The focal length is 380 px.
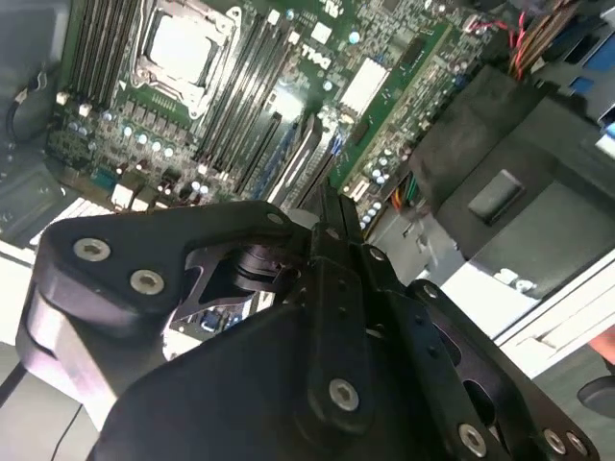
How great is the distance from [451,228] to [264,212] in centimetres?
17.5

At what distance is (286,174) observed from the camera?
30.3 centimetres

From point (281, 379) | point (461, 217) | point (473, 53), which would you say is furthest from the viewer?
point (473, 53)

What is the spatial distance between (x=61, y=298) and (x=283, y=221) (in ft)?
0.215

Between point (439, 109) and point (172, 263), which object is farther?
point (439, 109)

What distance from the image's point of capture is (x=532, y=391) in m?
0.094

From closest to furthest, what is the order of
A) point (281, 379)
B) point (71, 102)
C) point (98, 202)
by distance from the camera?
point (281, 379), point (71, 102), point (98, 202)

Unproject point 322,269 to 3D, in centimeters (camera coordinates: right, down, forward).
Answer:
(0.4, 1.1, 9.8)

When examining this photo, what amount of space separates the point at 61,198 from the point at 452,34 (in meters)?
0.370

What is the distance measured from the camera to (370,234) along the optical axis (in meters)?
0.405

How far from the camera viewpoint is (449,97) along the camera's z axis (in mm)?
328

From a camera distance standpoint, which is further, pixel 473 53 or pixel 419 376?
pixel 473 53

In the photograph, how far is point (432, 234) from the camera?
299 mm

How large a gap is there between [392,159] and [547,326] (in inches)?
13.22

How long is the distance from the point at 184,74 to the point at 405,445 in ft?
1.091

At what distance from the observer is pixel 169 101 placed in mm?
346

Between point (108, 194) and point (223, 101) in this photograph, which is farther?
point (108, 194)

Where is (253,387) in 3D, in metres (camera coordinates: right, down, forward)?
(-0.009, 0.028, 0.066)

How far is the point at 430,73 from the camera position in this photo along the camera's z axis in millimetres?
321

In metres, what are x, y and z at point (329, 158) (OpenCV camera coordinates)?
(0.022, -0.065, 0.361)

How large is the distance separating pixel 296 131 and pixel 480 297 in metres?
0.195

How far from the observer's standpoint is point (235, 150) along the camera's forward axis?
0.368m

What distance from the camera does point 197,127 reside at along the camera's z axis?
358 mm
